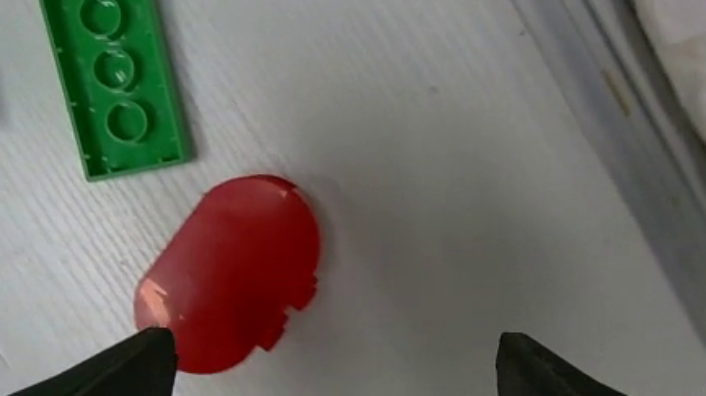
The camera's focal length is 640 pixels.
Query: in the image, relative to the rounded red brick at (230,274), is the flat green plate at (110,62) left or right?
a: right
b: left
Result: b
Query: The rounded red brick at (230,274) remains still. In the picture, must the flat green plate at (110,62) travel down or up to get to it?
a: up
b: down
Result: b
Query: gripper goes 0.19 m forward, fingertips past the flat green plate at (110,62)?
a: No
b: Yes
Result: b
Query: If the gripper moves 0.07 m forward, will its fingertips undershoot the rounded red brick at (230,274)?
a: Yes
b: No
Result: b
